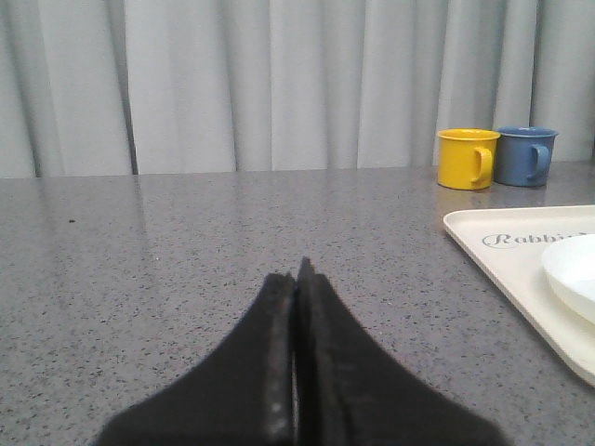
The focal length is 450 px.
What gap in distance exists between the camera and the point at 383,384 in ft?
0.228

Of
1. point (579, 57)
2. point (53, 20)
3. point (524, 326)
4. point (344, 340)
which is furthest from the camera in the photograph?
point (579, 57)

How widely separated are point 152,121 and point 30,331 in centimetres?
44.2

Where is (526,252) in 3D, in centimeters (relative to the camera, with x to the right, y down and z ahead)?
(19.9, 4.3, 40.0)

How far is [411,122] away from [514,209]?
0.946 feet

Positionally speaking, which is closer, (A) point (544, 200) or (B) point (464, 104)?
(A) point (544, 200)

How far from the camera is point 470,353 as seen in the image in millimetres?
271

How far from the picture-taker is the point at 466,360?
26.4 centimetres

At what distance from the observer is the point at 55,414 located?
0.233 m

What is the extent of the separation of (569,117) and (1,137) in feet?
2.859

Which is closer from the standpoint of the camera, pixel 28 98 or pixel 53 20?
pixel 53 20

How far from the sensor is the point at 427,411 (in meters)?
0.062

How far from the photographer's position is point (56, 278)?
0.383 metres

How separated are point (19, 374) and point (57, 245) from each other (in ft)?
0.693

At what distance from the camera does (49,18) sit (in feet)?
2.097

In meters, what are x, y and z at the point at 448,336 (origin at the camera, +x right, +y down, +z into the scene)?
(0.094, 0.084, 0.287)

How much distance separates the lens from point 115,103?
2.255ft

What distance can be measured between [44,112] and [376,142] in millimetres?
513

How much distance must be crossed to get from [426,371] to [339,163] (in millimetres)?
511

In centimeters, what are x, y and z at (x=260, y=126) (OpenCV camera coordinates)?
(-5.9, -11.9, 71.6)

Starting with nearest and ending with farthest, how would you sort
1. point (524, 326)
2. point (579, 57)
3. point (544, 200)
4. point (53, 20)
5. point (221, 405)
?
point (221, 405)
point (524, 326)
point (544, 200)
point (53, 20)
point (579, 57)

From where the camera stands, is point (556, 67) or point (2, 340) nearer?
point (2, 340)

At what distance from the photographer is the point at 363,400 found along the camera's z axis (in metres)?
0.064
